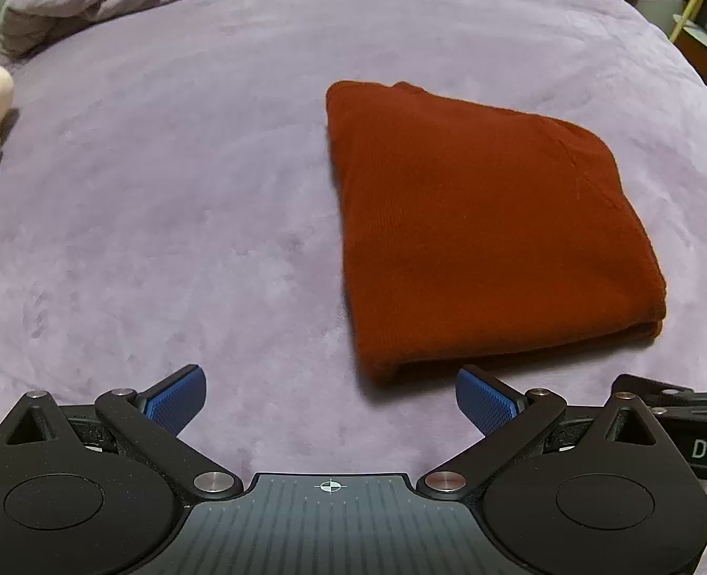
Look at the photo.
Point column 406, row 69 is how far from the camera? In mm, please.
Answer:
398 millimetres
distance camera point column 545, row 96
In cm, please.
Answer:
36.5 centimetres
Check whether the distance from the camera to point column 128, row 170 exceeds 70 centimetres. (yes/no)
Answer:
no
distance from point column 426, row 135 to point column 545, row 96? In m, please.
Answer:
0.221 metres
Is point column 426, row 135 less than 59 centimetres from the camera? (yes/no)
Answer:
yes
